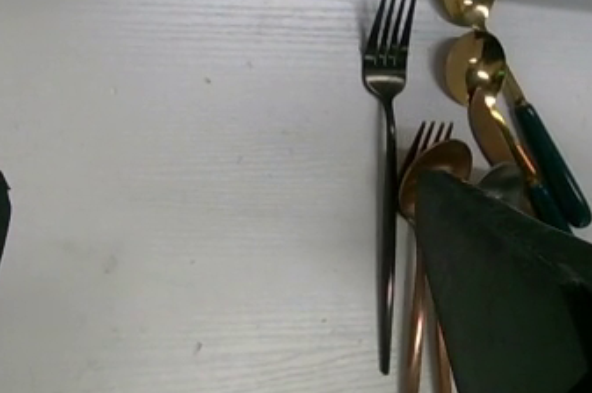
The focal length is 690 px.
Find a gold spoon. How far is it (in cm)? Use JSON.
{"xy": [448, 153], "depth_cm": 37.9}
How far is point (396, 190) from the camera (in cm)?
38.7
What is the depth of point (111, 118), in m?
0.35
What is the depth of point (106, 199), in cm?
34.5
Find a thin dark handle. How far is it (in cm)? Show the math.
Location: (554, 169)
Edge pixels: (519, 105), (584, 226)
Size in the image = √((584 - 519)² + (226 - 105)²) = 137 px
True size ≈ 8.3 cm
Depth = focal length · true size / size in the image = 690 · 8.3 / 137 = 41.8 cm
